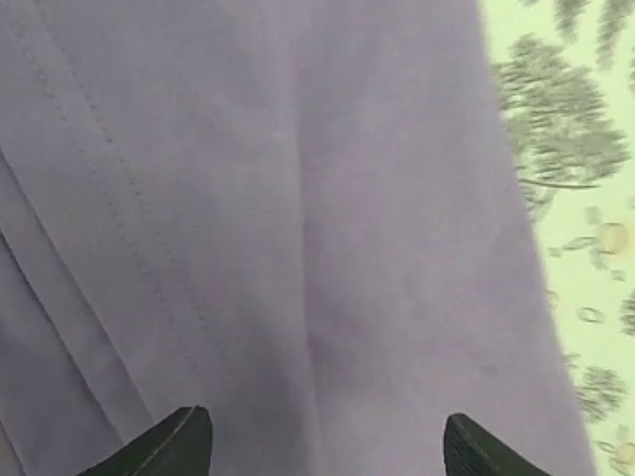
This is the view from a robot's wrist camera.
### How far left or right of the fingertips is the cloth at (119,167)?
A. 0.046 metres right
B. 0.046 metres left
B. 0.046 metres left

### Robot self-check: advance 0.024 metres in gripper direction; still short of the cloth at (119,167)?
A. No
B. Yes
B. Yes

